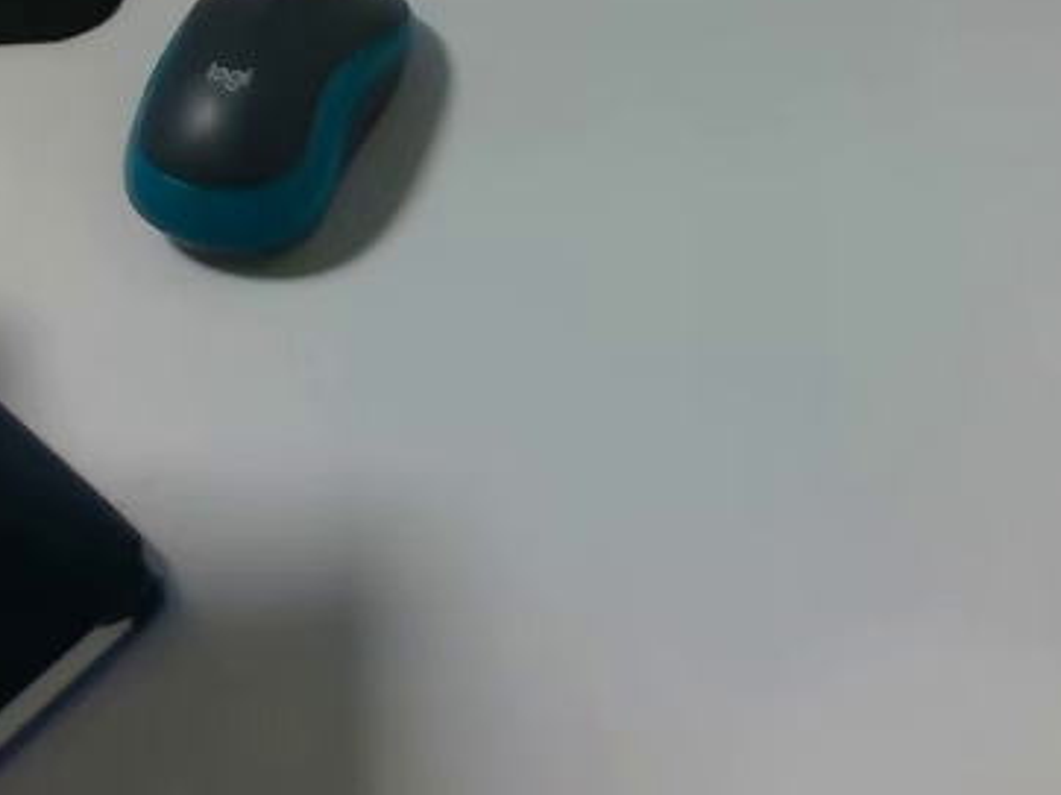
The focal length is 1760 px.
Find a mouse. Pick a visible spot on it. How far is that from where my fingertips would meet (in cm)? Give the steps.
Where the fingertips would meet: pixel (648, 655), depth ≈ 12.0 cm
Mouse: pixel (276, 74), depth ≈ 43.4 cm
Ahead = object depth - fingertip depth = 43.4 - 12.0 = 31.4 cm
Right of the fingertips ≈ -7.9 cm
Down from the fingertips ≈ -6.2 cm
Total distance = √(ahead² + right² + down²) = √(31.4² + (-7.9)² + (-6.2)²) = 33.0 cm
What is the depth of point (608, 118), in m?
0.465
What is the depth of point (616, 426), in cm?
41.1
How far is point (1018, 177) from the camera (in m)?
0.446
